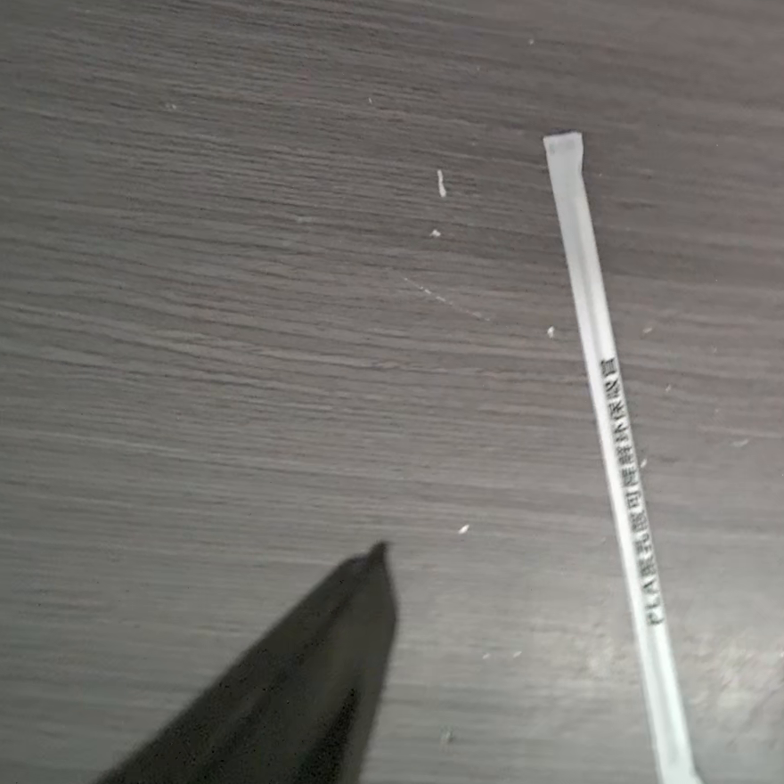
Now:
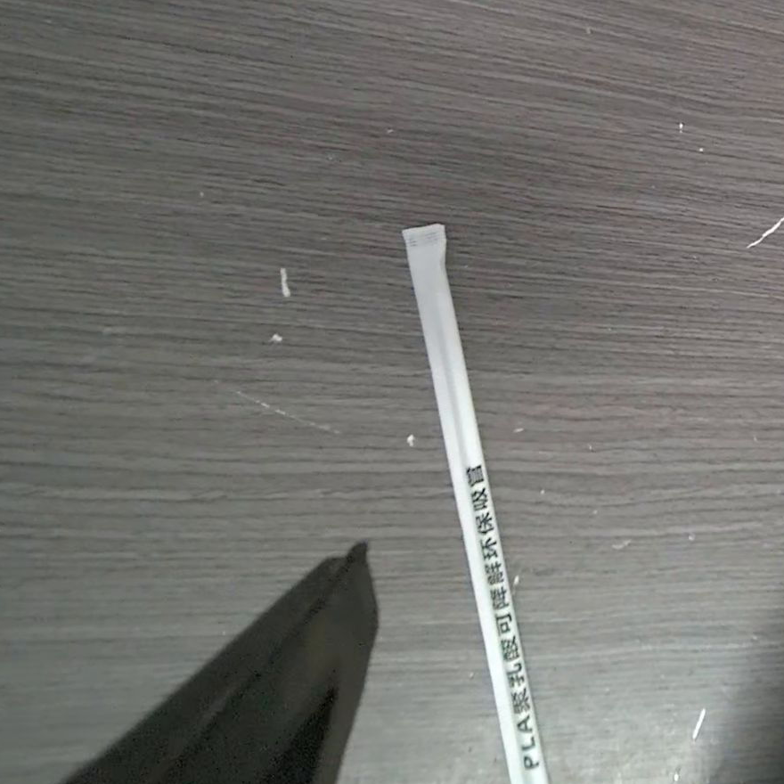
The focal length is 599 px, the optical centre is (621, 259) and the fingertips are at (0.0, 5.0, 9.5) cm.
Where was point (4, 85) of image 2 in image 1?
[210, 0]
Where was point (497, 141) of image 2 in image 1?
[631, 52]
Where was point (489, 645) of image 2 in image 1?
[619, 517]
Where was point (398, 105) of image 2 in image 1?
[538, 16]
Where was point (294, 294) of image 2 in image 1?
[449, 194]
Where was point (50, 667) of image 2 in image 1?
[272, 489]
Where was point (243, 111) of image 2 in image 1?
[402, 23]
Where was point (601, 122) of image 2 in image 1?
[734, 32]
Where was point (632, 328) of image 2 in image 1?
[759, 240]
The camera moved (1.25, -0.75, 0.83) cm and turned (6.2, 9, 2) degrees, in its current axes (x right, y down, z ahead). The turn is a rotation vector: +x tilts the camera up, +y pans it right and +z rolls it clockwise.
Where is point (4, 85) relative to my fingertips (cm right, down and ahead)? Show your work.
Same point in image 1: (210, 0)
Lens distortion: small
Without the rotation = (210, 0) rotated by (-6.2, -9, -2) degrees = (67, 63)
Disparity in x = 67 - 4 = 63 px
Pixels from centre = 67 - 621 = -554 px
Depth = (focal length × move right - pixels from centre × move ahead) / disparity = (599 × 1.25 - (-554) × 0.83) / 63 = (748.75 - (-459.82)) / 63 = 1208.57 / 63 = 19.2 cm
Right of the camera ≈ -19.9 cm
Down from the camera ≈ -5.2 cm
From the fingertips = (right, down, depth) - fingertips = (-19.9, -5.2, 19.2) - (0.0, 5.0, 9.5) = (-19.9, -10.2, 9.7) cm
Between the fingers? no
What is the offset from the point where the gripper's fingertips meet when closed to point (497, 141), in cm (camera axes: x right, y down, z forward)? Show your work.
Same point in image 1: (631, 52)
Lens distortion: small
Without the rotation = (631, 52) rotated by (-6.2, -9, -2) degrees = (531, 122)
Disparity in x = 531 - 497 = 34 px
Pixels from centre = 531 - 621 = -90 px
Depth = (focal length × move right - pixels from centre × move ahead) / disparity = (599 × 1.25 - (-90) × 0.83) / 34 = (748.75 - (-74.7)) / 34 = 823.45 / 34 = 24.2 cm
Right of the camera ≈ -5.0 cm
Down from the camera ≈ -4.5 cm
From the fingertips = (right, down, depth) - fingertips = (-5.0, -4.5, 24.2) - (0.0, 5.0, 9.5) = (-5.0, -9.5, 14.7) cm
Between the fingers? no
